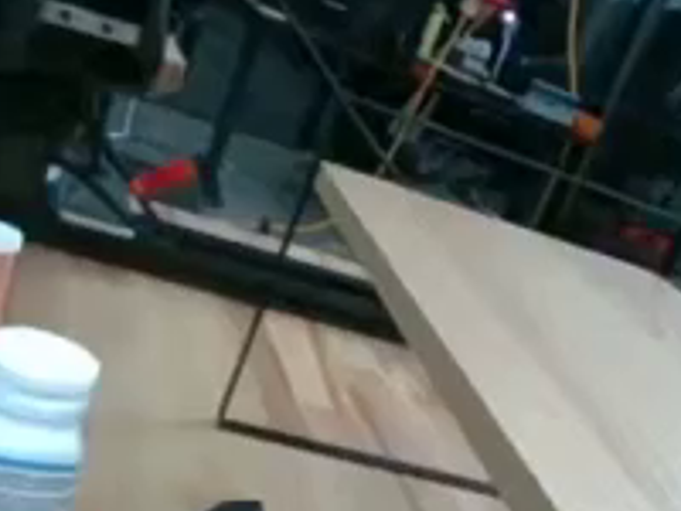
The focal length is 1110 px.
[request] I want to know how far the spot at pixel (526, 192) is from the spot at pixel (563, 499). I need it in centimetres. Round it. Answer in a sentence.
[reply] I'd say 382 cm.
[request] Determine whether the spot at pixel (556, 396) or the spot at pixel (631, 369) is closer to the camera. Answer in a sentence.
[reply] The spot at pixel (556, 396) is closer to the camera.
[request] Which of the spot at pixel (563, 499) and the spot at pixel (526, 192) is at the front, depth-wise? Answer in a sentence.
[reply] The spot at pixel (563, 499) is closest.
[request] Which is the closer of the two, the spot at pixel (86, 144) or the spot at pixel (45, 502)? Answer in a sentence.
[reply] That would be the spot at pixel (45, 502).
[request] How much distance lies between the spot at pixel (631, 369) and the spot at pixel (86, 144), point to point? I need it in centimetres. Round it. Tell me briefly.
[reply] approx 48 cm
[request] Tell me how far into the scene the spot at pixel (260, 100) sits, measured from the camera. I need it in centimetres. Round it. Tell me briefly.
[reply] 448 cm from the camera.
